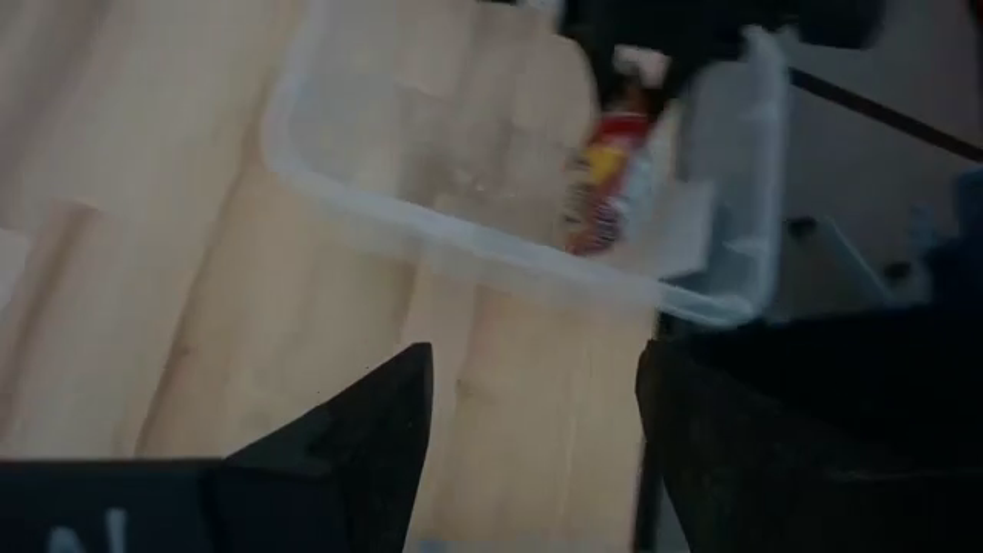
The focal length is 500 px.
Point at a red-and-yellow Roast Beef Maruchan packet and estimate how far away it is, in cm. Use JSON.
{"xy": [599, 206], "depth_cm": 28.3}
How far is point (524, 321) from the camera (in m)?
0.38
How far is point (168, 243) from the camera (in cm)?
32.1
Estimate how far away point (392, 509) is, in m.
0.08
